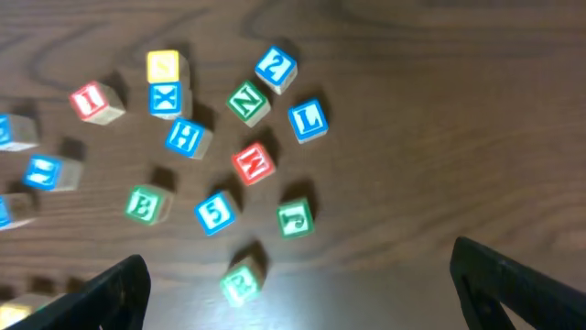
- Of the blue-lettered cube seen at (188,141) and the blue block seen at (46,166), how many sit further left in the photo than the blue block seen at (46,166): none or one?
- none
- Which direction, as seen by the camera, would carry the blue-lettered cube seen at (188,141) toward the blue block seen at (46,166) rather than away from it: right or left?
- left
